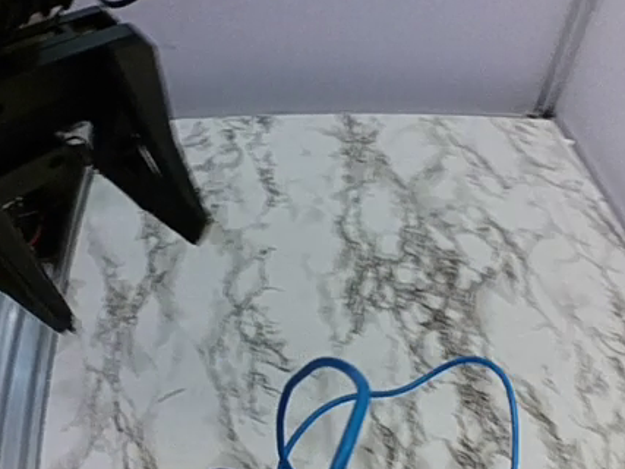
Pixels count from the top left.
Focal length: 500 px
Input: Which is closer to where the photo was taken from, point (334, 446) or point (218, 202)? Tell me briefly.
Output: Point (334, 446), it seems.
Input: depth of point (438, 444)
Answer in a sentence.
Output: I'd estimate 41.0 centimeters.
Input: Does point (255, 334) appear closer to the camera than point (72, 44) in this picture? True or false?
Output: False
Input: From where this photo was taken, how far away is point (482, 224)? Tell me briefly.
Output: Approximately 59.3 centimeters.
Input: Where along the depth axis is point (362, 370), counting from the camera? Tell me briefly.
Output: Somewhere near 45.7 centimeters.
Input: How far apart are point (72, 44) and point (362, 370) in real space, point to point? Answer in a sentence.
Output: I get 37.8 centimeters.
